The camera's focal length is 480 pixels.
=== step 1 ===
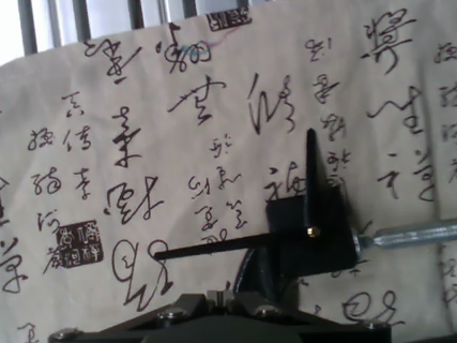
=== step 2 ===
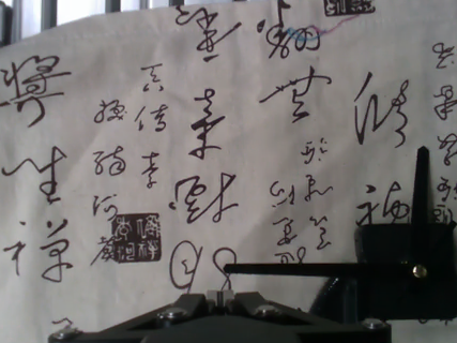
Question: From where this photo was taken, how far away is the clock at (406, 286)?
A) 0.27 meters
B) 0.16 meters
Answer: A

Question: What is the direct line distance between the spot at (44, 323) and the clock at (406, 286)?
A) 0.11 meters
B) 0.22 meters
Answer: B

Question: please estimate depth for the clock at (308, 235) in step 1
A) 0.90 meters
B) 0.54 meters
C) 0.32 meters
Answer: C

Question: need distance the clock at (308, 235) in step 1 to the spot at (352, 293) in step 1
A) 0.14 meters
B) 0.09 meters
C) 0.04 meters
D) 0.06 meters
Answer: D

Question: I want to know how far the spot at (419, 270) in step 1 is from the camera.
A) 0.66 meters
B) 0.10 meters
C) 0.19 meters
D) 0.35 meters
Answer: D

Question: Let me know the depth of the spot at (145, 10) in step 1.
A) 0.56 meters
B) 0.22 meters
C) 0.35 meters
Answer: C

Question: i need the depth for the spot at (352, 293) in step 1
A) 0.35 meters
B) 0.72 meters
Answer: A

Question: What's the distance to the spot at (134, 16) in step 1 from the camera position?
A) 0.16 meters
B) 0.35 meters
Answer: B

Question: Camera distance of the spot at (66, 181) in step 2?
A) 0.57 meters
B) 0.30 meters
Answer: B

